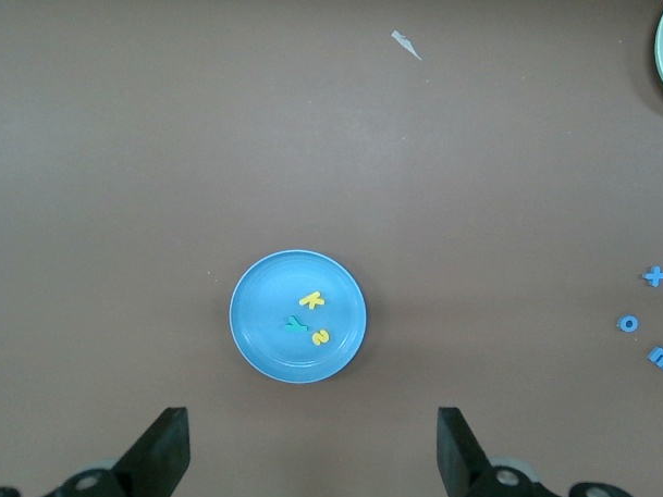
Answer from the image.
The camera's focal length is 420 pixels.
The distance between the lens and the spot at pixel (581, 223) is 23.5 inches.
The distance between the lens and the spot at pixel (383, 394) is 25.1 inches.
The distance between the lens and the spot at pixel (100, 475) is 4.2 inches.
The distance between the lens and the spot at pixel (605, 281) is 23.8 inches.
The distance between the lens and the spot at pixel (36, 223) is 25.1 inches.
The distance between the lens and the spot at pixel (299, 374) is 24.5 inches.
